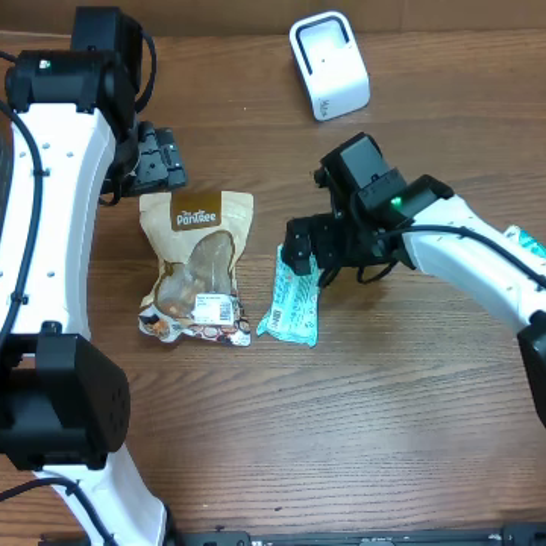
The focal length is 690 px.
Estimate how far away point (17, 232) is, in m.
0.472
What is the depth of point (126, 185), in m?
0.696
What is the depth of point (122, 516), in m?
0.596
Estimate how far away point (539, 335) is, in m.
0.480
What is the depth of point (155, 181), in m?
0.707
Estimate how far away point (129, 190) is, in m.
0.702
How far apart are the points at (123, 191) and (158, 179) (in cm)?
3.8
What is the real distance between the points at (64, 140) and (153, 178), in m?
0.207
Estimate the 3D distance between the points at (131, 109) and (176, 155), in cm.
16.5
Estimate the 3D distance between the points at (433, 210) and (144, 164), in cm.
29.9
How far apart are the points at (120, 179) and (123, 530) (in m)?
0.327
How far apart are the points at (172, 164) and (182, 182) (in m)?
0.022
